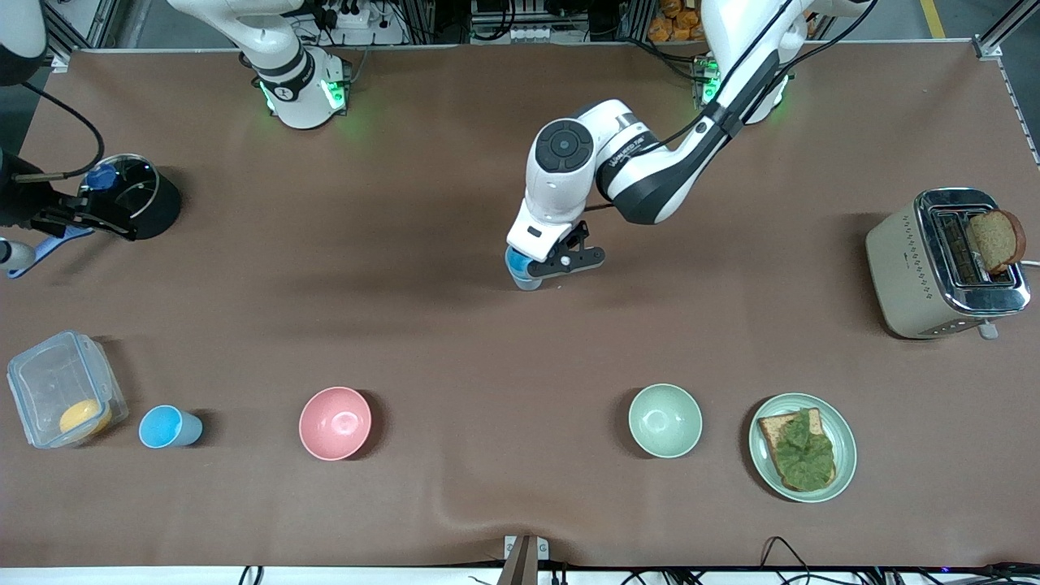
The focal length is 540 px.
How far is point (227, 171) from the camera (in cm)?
123.7
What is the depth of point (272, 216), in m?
1.201
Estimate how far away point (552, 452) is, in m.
1.012
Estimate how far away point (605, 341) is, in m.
1.082
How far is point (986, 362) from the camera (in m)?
1.055
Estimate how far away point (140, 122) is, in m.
1.295
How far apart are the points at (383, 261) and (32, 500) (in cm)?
78.4
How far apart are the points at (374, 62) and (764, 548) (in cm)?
136.0
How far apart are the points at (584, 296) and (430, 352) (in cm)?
33.8
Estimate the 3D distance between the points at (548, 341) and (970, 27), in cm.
265.5
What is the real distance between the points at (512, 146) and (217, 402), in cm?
82.3
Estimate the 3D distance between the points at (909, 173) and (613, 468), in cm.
95.1
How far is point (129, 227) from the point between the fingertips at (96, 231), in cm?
6.0
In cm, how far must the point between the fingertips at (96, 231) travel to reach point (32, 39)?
30.0
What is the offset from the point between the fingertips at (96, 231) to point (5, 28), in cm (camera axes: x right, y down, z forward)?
13.1, -13.4, -25.8
